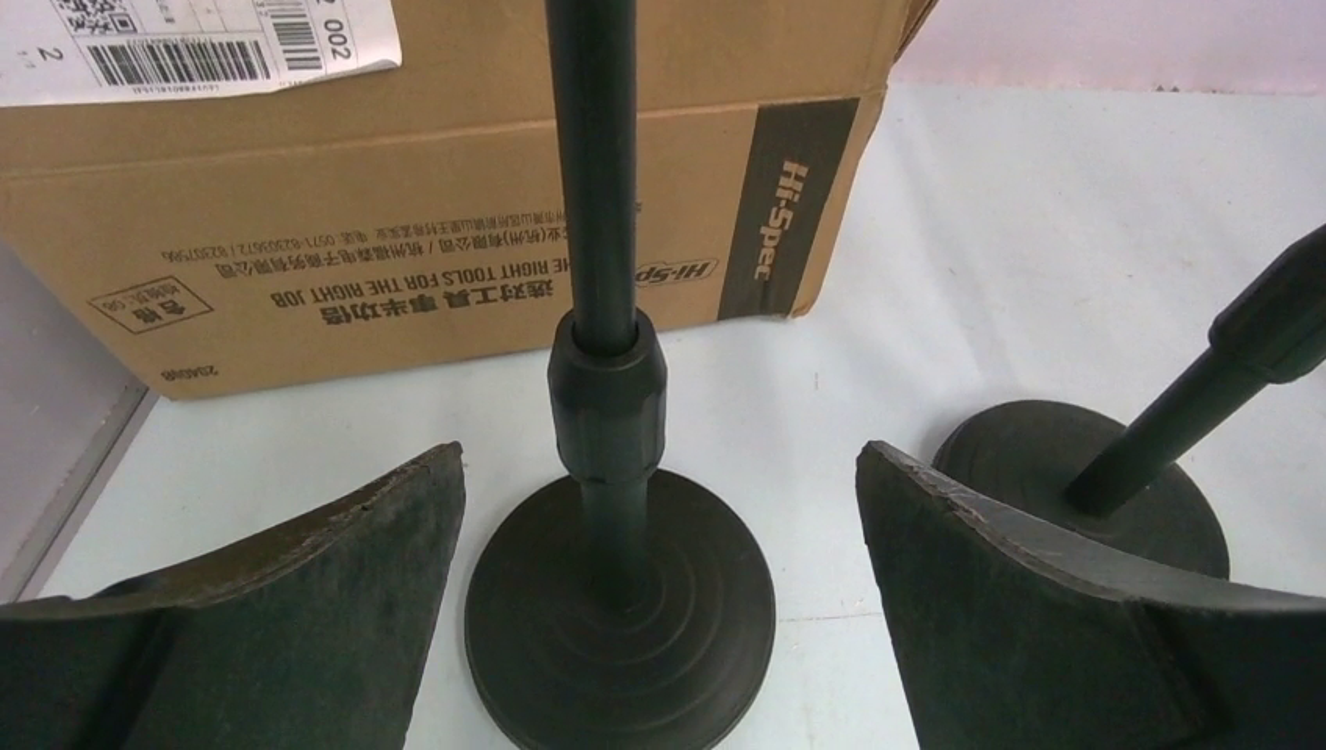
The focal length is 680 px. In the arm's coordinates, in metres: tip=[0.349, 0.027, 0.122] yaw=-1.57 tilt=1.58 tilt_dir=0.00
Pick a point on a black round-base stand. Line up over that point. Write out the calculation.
Black round-base stand: pixel (618, 617)
Spot straight below the gripper: (660, 461)
Gap right in the image ≈ -0.014 m
Gap up in the image ≈ 0.001 m
Image right, in the arm's axes = (cos(yaw), sin(yaw)) = (cos(-1.57), sin(-1.57)) = (0.001, -1.000)
Image up, in the arm's axes = (-sin(yaw), cos(yaw)) = (1.000, 0.001)
Move = gap right × image right + gap up × image up = -0.014 × (0.001, -1.000) + 0.001 × (1.000, 0.001) = (0.001, 0.014) m
New position = tip + move = (0.349, 0.027) + (0.001, 0.014) = (0.350, 0.041) m
Length of the move = √(0.001² + 0.014²) = 0.014 m
Lined up before the move (within 0.02 m)? 0.014 < 0.02, so yes
